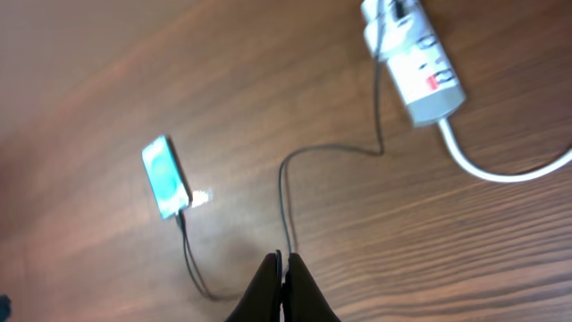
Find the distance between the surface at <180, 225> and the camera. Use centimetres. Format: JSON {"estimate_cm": 51.9}
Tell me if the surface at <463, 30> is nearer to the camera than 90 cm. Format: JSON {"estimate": true}
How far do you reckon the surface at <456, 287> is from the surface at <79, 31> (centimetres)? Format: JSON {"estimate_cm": 76.1}
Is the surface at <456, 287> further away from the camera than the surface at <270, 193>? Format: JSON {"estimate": false}
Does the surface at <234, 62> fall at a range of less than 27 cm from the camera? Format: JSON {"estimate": false}
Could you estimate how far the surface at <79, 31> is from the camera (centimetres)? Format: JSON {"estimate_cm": 55.9}
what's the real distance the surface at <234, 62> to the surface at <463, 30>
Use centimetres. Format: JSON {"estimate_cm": 36.0}
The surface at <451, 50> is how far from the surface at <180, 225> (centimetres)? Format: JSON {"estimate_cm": 50.7}
